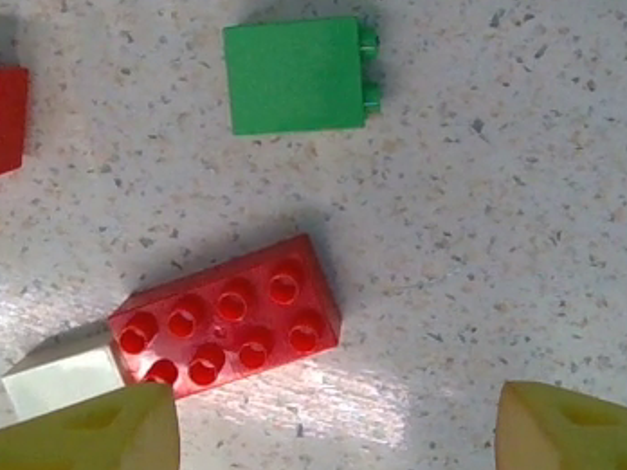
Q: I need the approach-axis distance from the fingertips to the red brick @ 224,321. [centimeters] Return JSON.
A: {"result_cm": 9.8}
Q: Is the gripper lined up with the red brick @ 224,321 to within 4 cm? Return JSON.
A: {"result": false}
